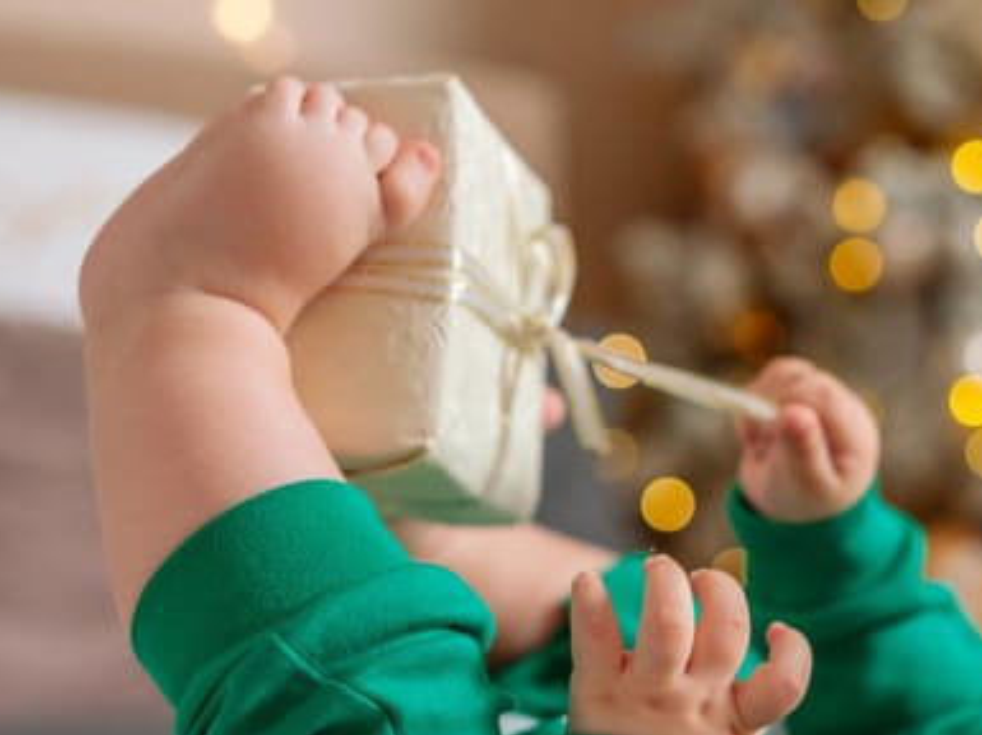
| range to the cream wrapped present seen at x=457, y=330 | 71 centimeters |
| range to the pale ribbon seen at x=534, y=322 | 76 centimeters |
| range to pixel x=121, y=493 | 66 centimeters |
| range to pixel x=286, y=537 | 64 centimeters |
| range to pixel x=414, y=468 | 71 centimeters |
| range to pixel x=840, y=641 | 83 centimeters |
